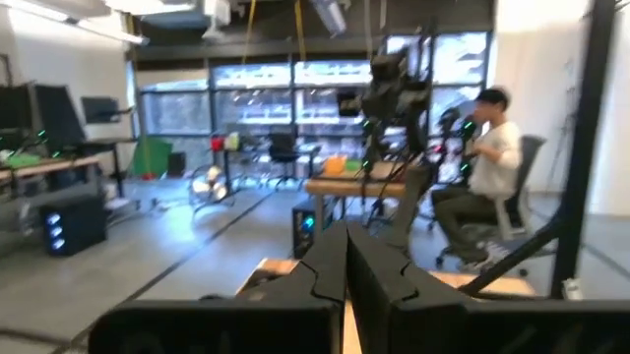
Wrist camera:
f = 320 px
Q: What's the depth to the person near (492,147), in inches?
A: About 80.5 inches.
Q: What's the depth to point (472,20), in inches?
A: About 170.3 inches.
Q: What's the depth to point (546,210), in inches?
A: About 148.3 inches.
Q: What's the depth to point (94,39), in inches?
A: About 185.5 inches.
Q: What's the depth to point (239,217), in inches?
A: About 157.4 inches.
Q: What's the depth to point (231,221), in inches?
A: About 150.9 inches.
